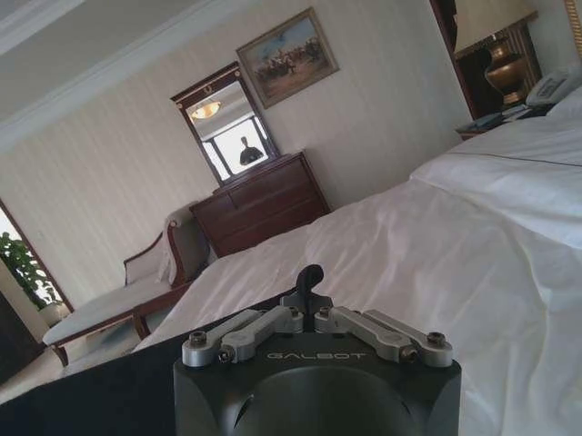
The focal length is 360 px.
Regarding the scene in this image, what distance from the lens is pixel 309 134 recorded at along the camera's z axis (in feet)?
11.552

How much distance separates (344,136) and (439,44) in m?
1.181

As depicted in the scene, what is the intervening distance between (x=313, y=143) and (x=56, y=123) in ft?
8.761

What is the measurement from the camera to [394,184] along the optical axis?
3.526 m

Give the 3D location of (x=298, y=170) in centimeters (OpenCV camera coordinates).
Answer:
(10.7, -44.1, 312.7)

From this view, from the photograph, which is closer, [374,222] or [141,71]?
[374,222]

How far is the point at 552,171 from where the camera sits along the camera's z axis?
2.609 ft

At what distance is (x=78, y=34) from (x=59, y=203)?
6.110 feet

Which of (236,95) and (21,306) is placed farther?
(21,306)

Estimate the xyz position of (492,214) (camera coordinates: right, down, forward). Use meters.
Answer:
(0.533, -0.015, 0.915)

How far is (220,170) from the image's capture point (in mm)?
3625

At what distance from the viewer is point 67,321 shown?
3.526 m

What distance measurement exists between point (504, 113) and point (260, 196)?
6.360ft

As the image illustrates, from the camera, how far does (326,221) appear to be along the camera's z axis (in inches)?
62.24

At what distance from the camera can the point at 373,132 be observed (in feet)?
11.374

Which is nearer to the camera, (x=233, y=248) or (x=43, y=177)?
(x=233, y=248)

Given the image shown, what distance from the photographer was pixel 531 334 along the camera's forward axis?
49.5 centimetres
